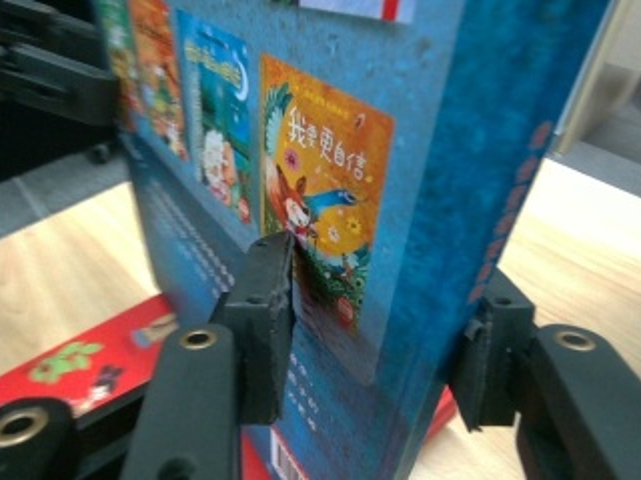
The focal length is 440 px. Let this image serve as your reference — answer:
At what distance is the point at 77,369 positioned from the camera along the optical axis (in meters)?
0.27

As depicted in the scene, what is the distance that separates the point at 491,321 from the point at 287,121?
52 mm

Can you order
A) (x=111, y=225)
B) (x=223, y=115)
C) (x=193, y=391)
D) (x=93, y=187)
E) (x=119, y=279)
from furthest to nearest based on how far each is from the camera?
(x=93, y=187) > (x=111, y=225) > (x=119, y=279) > (x=223, y=115) > (x=193, y=391)

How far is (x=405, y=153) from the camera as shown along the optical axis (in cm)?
6.3

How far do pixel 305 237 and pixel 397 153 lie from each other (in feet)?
0.12

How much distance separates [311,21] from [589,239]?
14.86 inches

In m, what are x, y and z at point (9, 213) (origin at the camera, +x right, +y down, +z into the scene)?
(-0.975, -0.085, 1.358)

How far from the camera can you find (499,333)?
7.1 centimetres

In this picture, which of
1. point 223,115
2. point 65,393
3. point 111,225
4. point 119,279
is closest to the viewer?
point 223,115

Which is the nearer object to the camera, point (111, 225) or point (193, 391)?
point (193, 391)

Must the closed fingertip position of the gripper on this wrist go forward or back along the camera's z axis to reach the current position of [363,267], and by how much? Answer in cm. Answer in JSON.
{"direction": "back", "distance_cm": 3.2}

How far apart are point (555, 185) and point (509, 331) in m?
0.41

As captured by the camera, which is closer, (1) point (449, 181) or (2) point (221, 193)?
(1) point (449, 181)

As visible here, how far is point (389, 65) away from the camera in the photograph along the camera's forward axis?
6.0cm

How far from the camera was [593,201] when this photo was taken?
402 mm

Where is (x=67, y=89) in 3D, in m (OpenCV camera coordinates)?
(-0.108, -0.065, 0.185)

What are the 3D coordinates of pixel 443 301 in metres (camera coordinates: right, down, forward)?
(0.019, 0.010, 0.068)

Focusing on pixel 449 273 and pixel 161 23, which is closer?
pixel 449 273

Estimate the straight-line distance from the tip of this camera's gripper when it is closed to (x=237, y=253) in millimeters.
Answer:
55

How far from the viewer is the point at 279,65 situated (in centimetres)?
8.2

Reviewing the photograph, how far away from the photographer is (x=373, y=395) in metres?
0.09

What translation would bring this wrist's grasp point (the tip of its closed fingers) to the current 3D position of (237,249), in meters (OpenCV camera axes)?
(-0.038, -0.003, 0.037)

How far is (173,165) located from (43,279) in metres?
0.24

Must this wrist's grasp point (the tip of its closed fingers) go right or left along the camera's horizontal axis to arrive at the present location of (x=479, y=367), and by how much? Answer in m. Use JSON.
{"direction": "right", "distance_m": 0.017}

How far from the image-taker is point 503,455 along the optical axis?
24.6 cm

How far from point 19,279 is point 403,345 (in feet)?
1.23

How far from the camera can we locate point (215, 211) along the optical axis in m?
0.16
